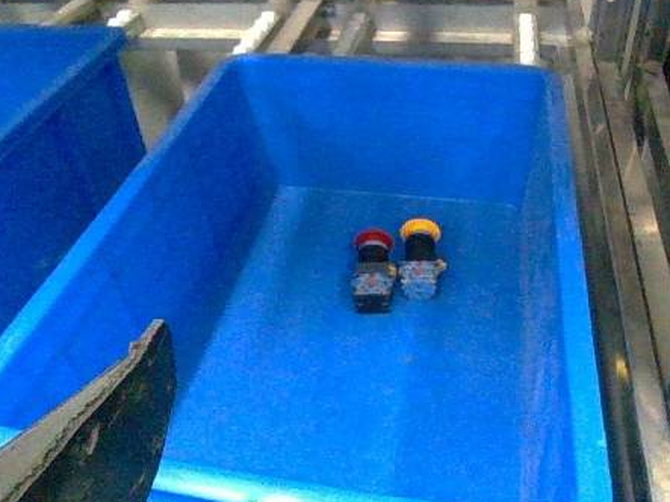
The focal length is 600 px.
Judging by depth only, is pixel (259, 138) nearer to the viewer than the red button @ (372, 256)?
No.
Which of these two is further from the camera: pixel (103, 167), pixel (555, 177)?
Pixel (103, 167).
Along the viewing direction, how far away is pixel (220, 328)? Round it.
57 cm.
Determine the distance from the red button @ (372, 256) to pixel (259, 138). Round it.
21 cm.
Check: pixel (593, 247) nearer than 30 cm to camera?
No.
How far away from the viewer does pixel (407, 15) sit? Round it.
100 cm.
